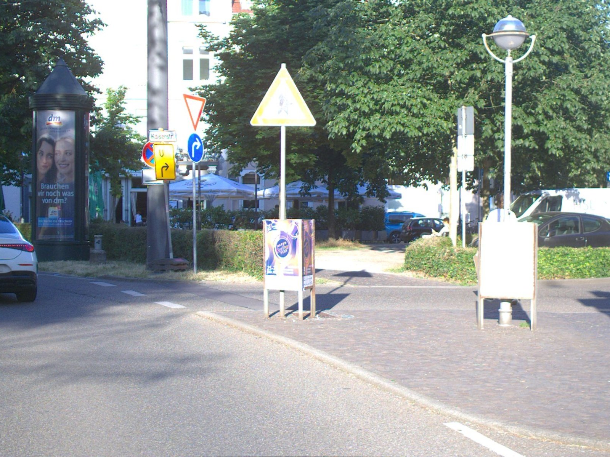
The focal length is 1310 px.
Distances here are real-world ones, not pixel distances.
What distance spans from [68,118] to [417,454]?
2718cm

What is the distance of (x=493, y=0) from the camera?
2980 centimetres

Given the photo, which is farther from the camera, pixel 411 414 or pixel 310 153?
pixel 310 153

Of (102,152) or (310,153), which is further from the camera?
(310,153)

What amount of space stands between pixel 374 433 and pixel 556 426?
49.7 inches

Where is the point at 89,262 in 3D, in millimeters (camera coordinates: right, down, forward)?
(-5710, 883, 34458)

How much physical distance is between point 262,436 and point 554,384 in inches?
138

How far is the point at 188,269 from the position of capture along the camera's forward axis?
86.9 ft

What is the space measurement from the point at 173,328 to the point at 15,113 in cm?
2085

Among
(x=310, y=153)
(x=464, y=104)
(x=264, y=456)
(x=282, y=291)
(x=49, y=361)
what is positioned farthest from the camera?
(x=310, y=153)

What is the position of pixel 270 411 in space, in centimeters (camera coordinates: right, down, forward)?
(-27, 140, 1006)

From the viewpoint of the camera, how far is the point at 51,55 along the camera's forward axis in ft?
120

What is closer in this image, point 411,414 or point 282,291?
point 411,414

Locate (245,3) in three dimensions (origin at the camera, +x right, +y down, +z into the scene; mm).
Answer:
(-3538, -13341, 77861)

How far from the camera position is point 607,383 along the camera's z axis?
37.6ft

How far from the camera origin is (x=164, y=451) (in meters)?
8.36

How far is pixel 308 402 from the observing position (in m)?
10.5

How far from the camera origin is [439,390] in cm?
1080

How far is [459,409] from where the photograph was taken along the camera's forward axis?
970cm

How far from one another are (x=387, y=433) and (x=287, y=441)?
70 centimetres

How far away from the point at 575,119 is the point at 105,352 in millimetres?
20929

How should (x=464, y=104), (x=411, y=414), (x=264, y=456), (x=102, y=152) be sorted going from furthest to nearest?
(x=102, y=152)
(x=464, y=104)
(x=411, y=414)
(x=264, y=456)

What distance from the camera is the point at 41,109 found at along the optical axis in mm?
37186
